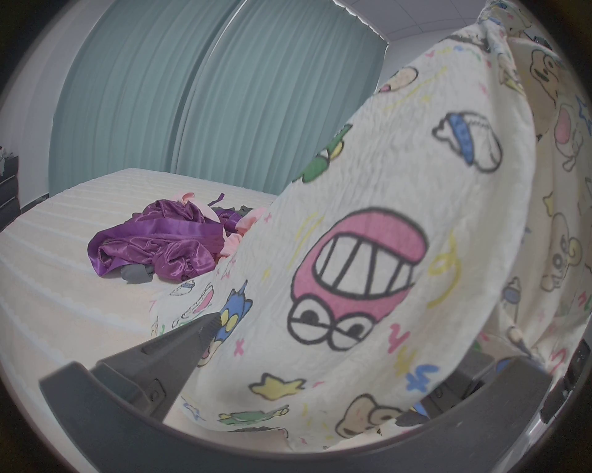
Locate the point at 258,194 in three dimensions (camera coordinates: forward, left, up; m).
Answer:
(1.074, 0.259, 0.296)

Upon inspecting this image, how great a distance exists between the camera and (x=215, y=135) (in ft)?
3.63

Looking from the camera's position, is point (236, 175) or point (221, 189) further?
point (236, 175)

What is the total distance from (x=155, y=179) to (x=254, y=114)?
97.9 centimetres

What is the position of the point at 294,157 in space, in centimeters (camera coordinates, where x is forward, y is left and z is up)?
(147.5, 1.2, 78.5)

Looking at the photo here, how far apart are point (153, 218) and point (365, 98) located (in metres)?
2.23

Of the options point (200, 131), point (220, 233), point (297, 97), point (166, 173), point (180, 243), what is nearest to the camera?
point (180, 243)

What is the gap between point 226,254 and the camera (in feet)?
0.90

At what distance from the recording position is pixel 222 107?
101.3 centimetres

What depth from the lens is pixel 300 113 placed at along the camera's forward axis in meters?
1.28

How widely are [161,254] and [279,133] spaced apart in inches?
58.22

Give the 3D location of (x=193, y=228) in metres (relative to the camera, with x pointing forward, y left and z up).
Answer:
(0.236, 0.169, 0.013)

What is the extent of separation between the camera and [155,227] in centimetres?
20.8

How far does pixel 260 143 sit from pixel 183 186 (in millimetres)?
866

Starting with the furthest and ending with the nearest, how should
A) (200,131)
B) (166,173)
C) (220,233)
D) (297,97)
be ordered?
(297,97)
(200,131)
(166,173)
(220,233)

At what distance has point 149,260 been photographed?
18.6cm

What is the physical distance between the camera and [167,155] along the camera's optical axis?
1.00 meters

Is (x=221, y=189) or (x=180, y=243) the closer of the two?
(x=180, y=243)

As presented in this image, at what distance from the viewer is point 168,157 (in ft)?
3.31

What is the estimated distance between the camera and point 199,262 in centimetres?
21.3

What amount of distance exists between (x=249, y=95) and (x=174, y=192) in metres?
1.12

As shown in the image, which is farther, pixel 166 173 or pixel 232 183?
pixel 232 183

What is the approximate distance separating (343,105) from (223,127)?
4.154 ft
